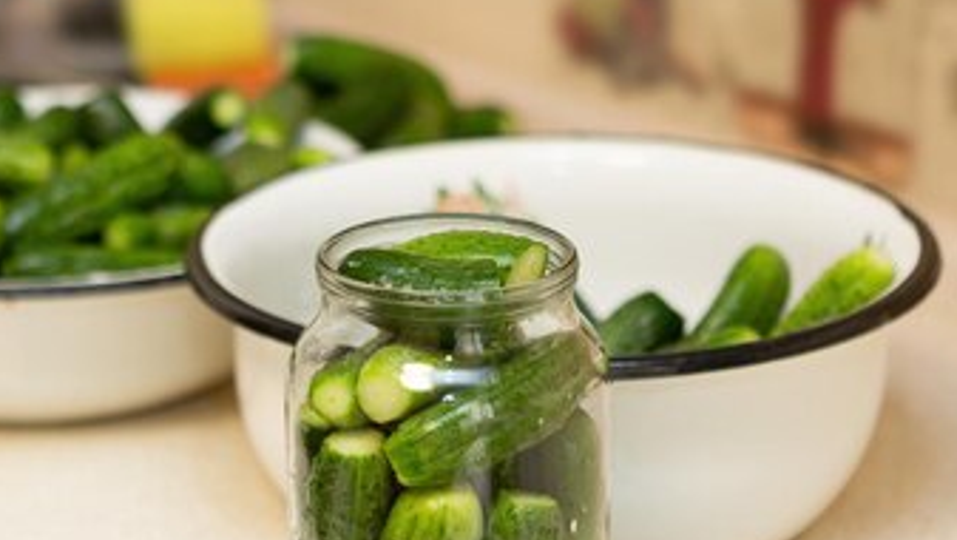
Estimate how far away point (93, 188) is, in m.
1.291
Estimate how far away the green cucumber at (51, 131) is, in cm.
136.9
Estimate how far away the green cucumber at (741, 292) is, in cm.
114.6
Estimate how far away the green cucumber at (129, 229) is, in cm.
128.1
